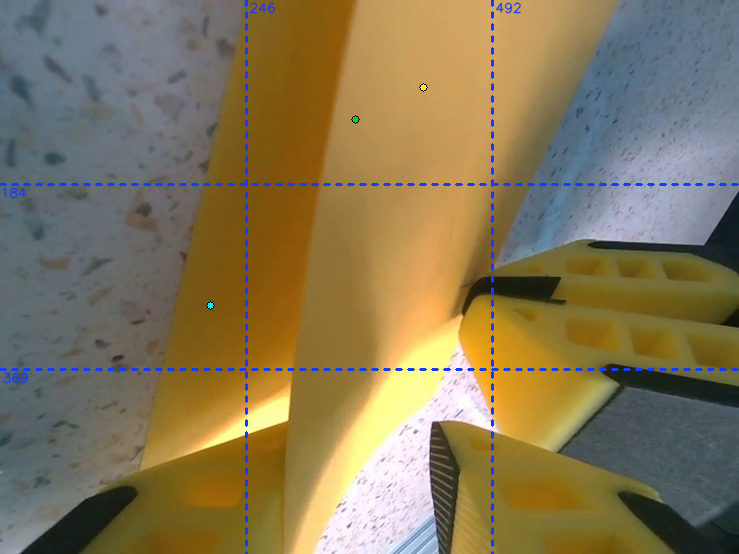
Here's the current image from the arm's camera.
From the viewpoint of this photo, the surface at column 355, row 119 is 6.8 cm away.
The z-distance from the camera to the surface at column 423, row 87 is 7.5 cm.
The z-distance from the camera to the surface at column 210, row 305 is 7.5 cm.
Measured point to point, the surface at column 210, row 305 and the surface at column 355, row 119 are 3.8 cm apart.
